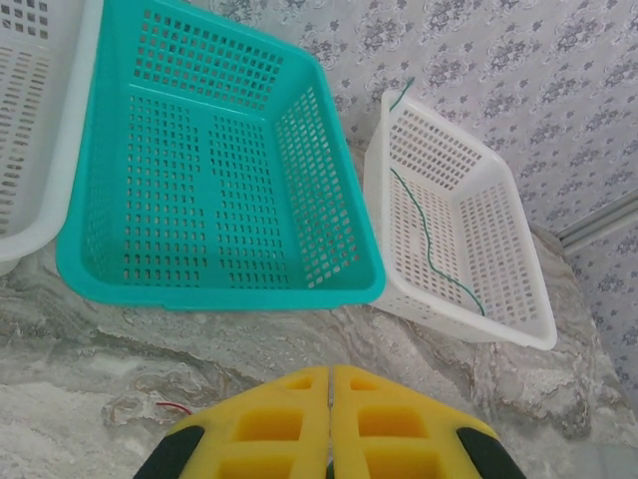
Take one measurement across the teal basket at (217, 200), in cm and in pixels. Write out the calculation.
Actual span ≈ 25.2 cm
Opposite edges: (82, 147), (353, 170)
Span in the image = √((353 − 82)² + (170 − 147)²) = 272 px
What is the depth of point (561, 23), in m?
0.506
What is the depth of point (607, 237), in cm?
84.2
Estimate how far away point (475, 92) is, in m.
0.589
